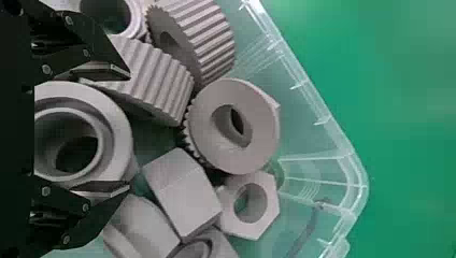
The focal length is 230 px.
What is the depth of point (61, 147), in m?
0.222
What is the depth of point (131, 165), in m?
0.231
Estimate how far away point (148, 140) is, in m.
0.298
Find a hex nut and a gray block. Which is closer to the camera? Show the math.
Hex nut: at (245, 223), depth ≈ 29.0 cm
Gray block: at (176, 177), depth ≈ 22.5 cm
Compare the depths: 22.5 < 29.0
Closer: gray block
